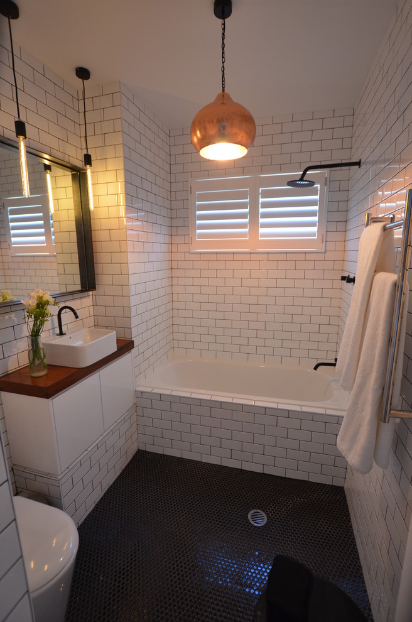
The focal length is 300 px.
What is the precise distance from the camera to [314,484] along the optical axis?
7.17 ft

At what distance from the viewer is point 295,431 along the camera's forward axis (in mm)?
2166

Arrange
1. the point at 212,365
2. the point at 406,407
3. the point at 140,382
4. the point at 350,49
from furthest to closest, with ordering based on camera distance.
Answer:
the point at 212,365, the point at 140,382, the point at 350,49, the point at 406,407

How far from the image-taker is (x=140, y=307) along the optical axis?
101 inches

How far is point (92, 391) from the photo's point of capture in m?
1.92

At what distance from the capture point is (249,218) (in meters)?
2.90

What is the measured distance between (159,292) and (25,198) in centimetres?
139

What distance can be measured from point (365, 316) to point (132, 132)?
215cm

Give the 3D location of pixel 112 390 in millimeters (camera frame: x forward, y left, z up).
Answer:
(2143, 676, -576)

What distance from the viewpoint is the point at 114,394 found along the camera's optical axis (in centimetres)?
217

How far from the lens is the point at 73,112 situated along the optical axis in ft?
7.13

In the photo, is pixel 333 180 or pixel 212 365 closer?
pixel 333 180

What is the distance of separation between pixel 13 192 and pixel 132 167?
928mm

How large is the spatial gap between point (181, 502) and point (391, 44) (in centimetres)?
301

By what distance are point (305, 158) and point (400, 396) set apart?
7.36 feet

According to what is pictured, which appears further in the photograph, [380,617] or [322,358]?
[322,358]

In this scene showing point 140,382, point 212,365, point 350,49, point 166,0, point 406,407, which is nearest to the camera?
point 406,407

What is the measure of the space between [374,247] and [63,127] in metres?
2.17

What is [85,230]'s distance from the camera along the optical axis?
228cm

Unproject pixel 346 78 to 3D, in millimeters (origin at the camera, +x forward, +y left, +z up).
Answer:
(2105, -1004, 1657)

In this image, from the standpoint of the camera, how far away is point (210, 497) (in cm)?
207

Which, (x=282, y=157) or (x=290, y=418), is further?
(x=282, y=157)

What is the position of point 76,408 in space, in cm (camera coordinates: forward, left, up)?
(178, 78, -59)
